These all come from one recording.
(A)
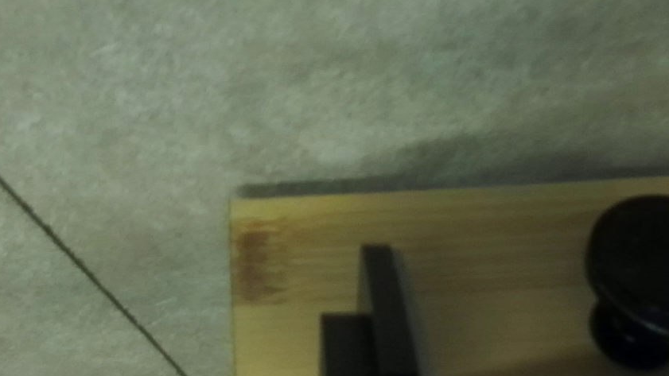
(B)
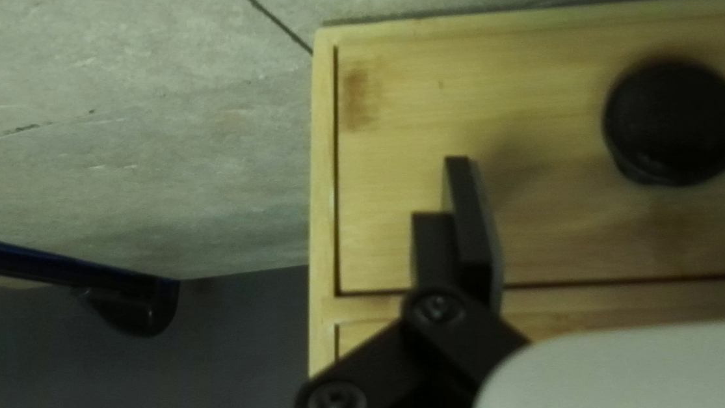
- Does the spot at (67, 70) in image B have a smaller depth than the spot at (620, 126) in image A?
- no
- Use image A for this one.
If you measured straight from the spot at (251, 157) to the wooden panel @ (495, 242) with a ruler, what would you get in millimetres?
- 56mm
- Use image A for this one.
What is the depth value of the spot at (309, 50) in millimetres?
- 164mm
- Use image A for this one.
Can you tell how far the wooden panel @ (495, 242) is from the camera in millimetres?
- 183mm
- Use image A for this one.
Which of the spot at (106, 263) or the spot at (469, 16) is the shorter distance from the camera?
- the spot at (469, 16)
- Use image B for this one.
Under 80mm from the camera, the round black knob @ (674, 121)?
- no
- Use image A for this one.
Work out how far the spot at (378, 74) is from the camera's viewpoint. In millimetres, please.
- 171mm
